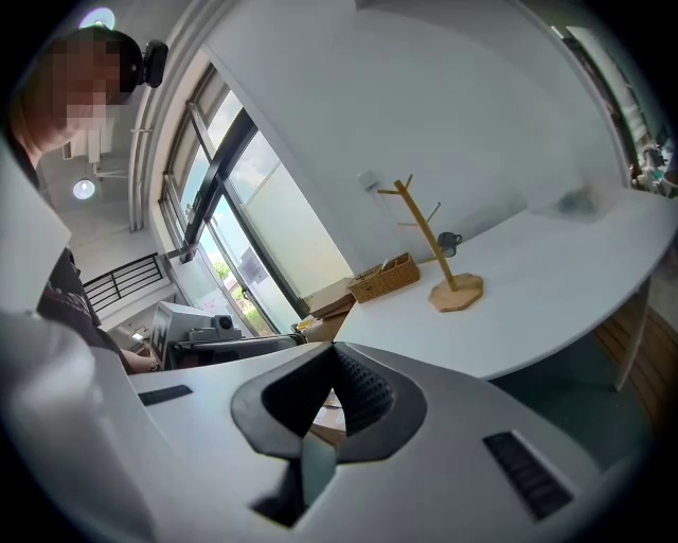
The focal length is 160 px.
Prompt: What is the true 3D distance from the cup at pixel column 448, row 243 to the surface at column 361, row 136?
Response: Approx. 74.9 cm

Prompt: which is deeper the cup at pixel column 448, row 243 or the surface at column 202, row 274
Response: The surface at column 202, row 274

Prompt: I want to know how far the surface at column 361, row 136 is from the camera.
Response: Approx. 72.8 cm

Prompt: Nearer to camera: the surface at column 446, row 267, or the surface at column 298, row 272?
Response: The surface at column 446, row 267

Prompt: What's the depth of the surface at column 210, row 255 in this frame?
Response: Approx. 232.8 cm

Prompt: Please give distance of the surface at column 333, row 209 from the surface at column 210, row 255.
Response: Approx. 257.4 cm

